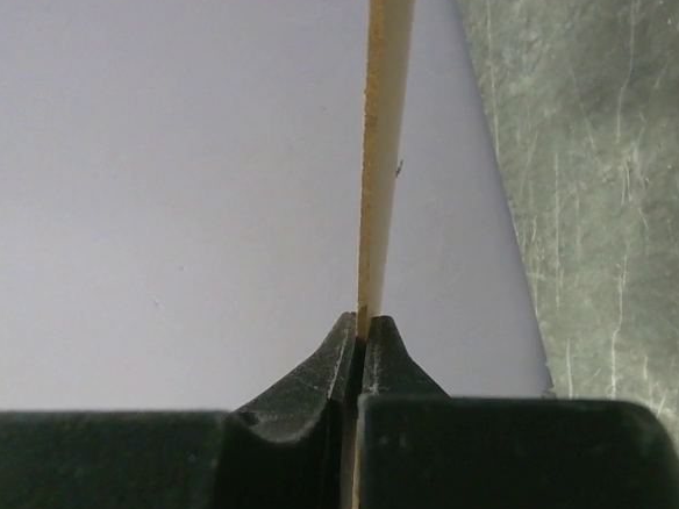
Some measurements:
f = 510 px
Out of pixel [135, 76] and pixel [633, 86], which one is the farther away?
Probably pixel [135, 76].

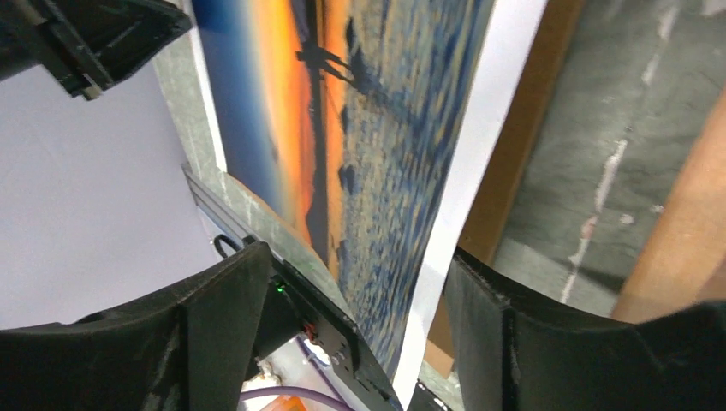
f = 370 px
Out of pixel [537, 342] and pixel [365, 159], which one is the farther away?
Probably pixel [365, 159].

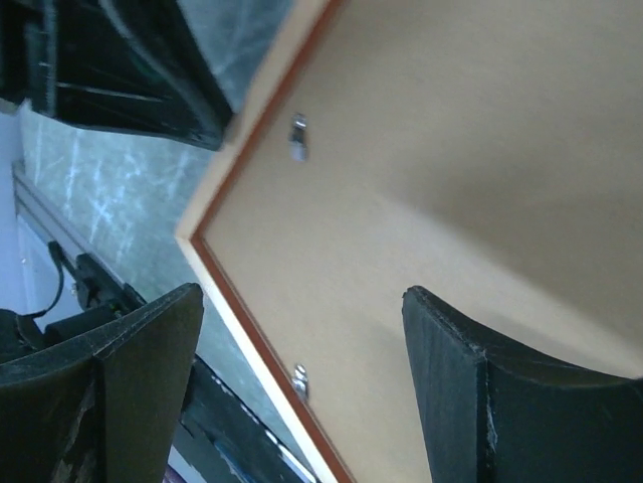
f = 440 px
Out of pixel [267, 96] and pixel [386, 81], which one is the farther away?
Probably pixel [267, 96].

